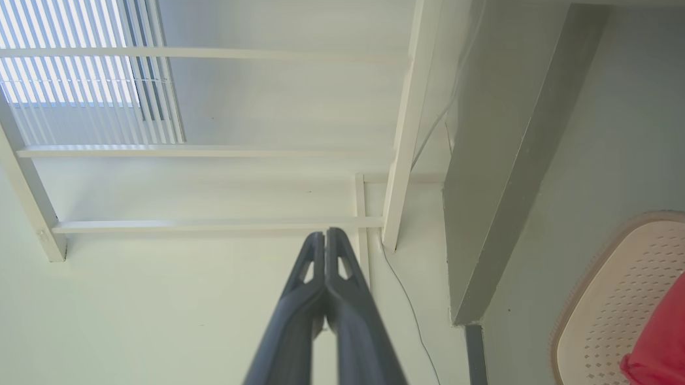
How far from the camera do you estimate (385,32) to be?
86.2 cm

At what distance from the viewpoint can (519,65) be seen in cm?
61.2

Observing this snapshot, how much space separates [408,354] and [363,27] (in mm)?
862

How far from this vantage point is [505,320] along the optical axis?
78.6 centimetres

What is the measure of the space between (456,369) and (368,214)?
1.481 feet

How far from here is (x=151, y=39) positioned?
25.58 inches

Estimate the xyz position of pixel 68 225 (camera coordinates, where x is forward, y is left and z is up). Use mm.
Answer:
(738, 683, -82)

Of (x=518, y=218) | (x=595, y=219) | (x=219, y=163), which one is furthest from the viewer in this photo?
(x=219, y=163)

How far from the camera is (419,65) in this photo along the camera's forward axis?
651 millimetres

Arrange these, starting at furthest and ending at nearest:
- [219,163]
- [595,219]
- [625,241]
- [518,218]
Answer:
[219,163] → [518,218] → [595,219] → [625,241]

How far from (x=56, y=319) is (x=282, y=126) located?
0.76 m

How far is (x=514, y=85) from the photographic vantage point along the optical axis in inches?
24.73

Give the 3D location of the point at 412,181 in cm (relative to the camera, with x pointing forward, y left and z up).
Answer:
(94.9, -20.1, 3.2)

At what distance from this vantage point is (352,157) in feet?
2.49

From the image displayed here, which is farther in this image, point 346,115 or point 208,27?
point 346,115

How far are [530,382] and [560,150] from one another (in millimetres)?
495

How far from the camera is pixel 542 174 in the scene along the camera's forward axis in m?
0.65

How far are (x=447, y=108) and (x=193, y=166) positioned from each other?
71.7 centimetres

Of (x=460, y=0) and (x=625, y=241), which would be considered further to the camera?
(x=460, y=0)

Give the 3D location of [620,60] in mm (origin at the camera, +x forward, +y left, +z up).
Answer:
(485, -419, 199)

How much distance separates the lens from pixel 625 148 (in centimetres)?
48.5

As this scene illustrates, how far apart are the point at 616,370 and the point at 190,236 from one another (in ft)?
2.86

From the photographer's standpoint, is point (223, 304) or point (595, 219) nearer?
point (595, 219)
